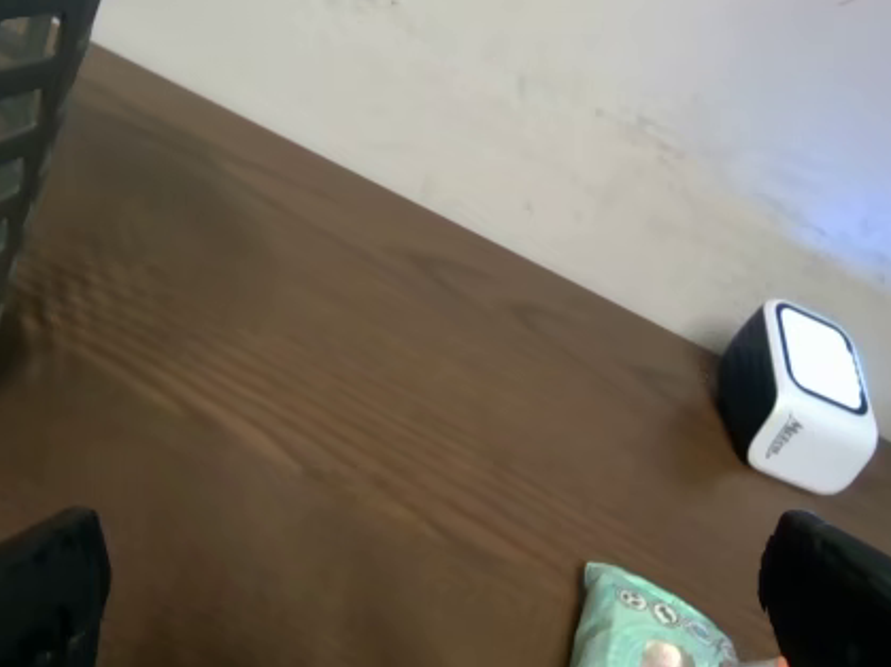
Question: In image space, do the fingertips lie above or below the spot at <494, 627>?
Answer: Above.

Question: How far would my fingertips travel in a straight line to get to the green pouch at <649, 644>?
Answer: Approx. 23.6 cm.

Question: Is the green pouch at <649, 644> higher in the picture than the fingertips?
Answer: No.

